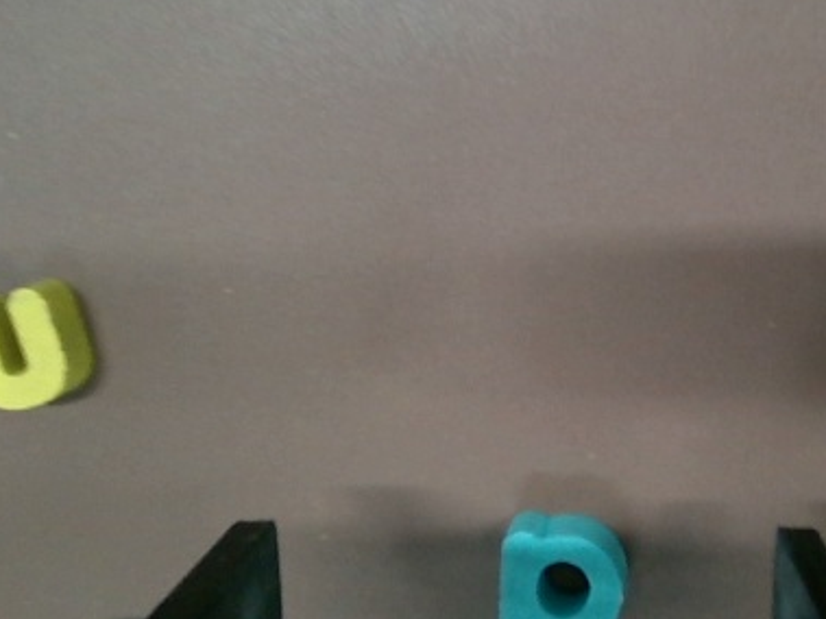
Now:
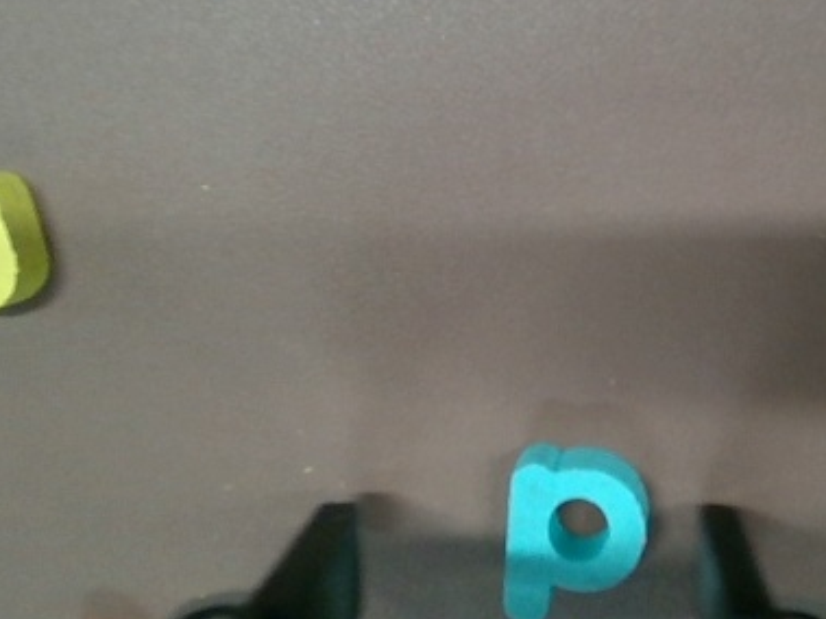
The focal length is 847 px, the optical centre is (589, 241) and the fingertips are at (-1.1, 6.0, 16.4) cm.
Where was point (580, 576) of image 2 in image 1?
out of view
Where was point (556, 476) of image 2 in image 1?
[543, 542]
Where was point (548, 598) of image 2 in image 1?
out of view
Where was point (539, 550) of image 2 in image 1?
[528, 608]
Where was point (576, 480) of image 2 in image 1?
[560, 546]
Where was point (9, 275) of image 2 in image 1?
[59, 372]
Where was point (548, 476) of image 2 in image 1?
[535, 542]
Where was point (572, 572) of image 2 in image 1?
out of view
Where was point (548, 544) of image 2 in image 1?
[536, 603]
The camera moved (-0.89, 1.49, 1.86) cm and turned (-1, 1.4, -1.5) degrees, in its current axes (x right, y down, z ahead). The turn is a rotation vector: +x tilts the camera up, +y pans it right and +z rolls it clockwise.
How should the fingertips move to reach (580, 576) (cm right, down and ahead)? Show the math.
Same point in image 1: out of view, so can't triangulate
Depth by eye: about 14.9 cm
Right of the camera = (x - centre x) * depth / focal length = (580 - 589) * 14.9 / 847 = -0.2 cm
Down from the camera = (y - centre y) * depth / focal length = (576 - 241) * 14.9 / 847 = 5.9 cm
Offset = (right, down, depth) - fingertips = (-0.2, 5.9, 14.9) - (-1.1, 6.0, 16.4) = (0.9, -0.1, -1.5) cm
If I closed now, would that point be between the fingertips? yes
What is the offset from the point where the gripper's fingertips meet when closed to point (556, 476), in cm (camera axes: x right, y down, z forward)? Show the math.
Same point in image 1: (543, 542)
Lens distortion: small
Without the rotation = (543, 542) rotated by (1, -1.4, 1.5) degrees = (515, 524)
Parallax in y = 524 - 476 = 48 px
Pixels from centre = 524 - 241 = 283 px
Depth = (focal length * move down - pixels from centre * move ahead) / parallax = (847 * 1.49 - 283 * 1.86) / 48 = (1262.03 - 526.38) / 48 = 735.65 / 48 = 15.3 cm
Right of the camera = (x - centre x) * depth / focal length = (556 - 589) * 15.3 / 847 = -0.6 cm
Down from the camera = (y - centre y) * depth / focal length = (476 - 241) * 15.3 / 847 = 4.2 cm
Offset = (right, down, depth) - fingertips = (-0.6, 4.2, 15.3) - (-1.1, 6.0, 16.4) = (0.5, -1.8, -1.1) cm
If I closed now, would that point be between the fingertips? no
